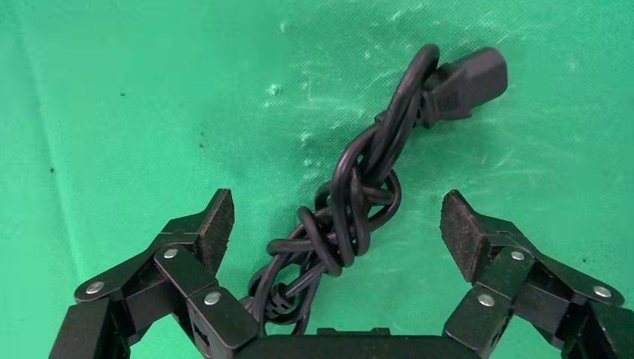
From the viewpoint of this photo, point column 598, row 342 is 7.9 centimetres away.
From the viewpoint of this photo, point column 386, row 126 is 12.0 centimetres away.
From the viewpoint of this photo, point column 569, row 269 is 10.1 centimetres away.
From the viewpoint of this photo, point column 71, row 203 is 18.4 centimetres away.
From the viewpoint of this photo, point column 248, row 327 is 7.7 centimetres away.
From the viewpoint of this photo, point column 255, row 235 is 17.5 centimetres away.
